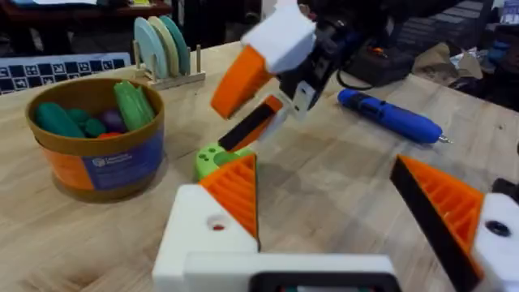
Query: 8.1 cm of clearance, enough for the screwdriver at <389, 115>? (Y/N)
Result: Y
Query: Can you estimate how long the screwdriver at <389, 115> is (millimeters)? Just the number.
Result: 226
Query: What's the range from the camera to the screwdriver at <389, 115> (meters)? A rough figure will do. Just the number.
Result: 0.56
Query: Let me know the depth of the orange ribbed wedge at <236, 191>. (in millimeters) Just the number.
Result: 132
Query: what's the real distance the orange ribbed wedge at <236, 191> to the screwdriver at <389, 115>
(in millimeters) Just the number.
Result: 509
